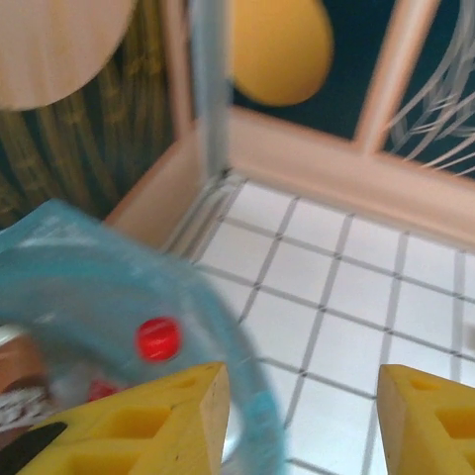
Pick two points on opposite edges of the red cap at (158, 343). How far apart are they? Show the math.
Real size ≈ 3.1 cm
Opposite edges: (158, 318), (158, 361)
Size in the image = 361 - 318 = 43 px
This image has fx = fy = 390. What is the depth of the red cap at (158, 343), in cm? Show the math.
Distance = focal length × real size / size in the image = 390 × 3.1 / 43 = 28.1 cm
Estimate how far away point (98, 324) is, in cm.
28.3
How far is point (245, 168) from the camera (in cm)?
73.7
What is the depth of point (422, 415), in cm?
6.6
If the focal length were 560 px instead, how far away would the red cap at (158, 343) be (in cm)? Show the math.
Distance = focal length × real size / size in the image = 560 × 3.1 / 43 = 40.4 cm
